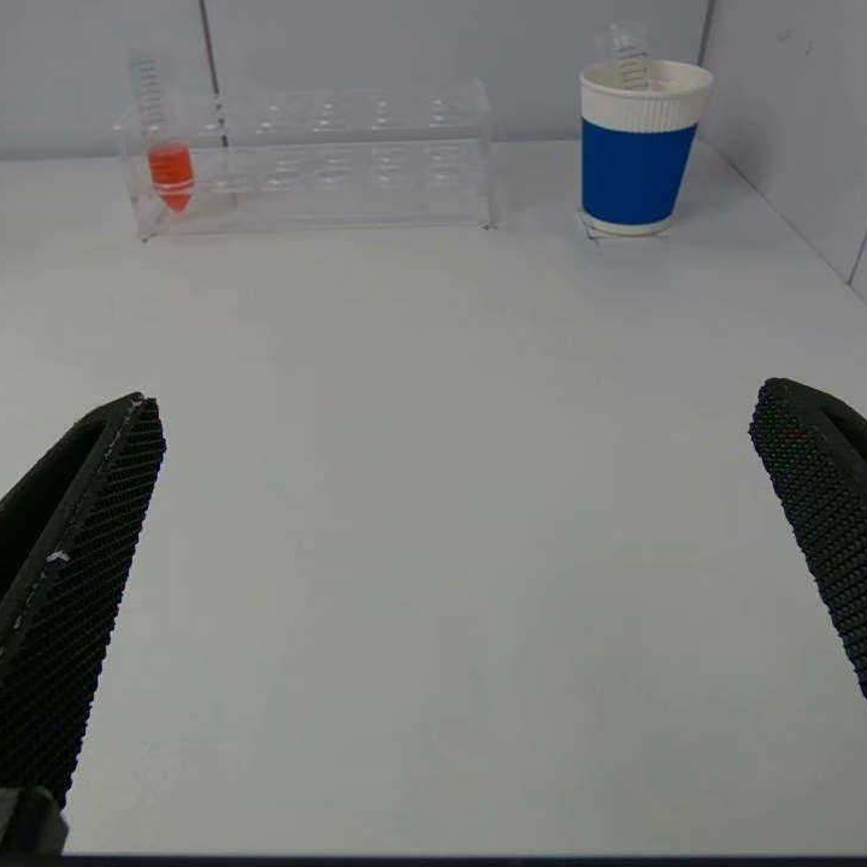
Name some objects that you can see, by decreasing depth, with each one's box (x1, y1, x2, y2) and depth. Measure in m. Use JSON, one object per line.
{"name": "clear test tube rack", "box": [116, 81, 494, 241], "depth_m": 0.589}
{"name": "blue paper cup", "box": [580, 60, 713, 235], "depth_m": 0.460}

